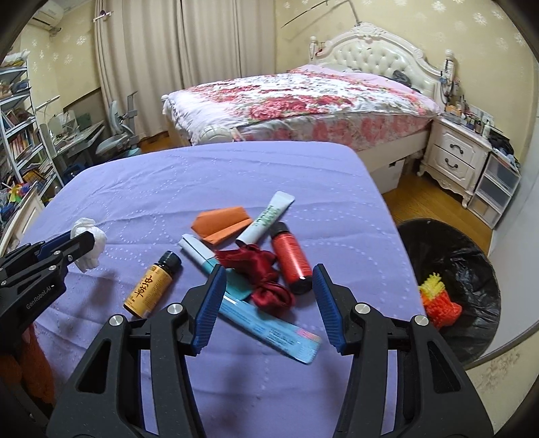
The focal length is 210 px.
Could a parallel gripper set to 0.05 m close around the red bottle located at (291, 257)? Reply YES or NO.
YES
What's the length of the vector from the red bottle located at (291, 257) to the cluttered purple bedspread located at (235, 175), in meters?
Just about 0.179 m.
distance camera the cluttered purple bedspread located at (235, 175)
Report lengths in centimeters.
About 30.0 cm from the camera.
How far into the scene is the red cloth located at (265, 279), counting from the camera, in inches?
Close to 5.8 in.
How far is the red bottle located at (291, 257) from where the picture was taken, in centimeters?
It's 16.3 cm away.
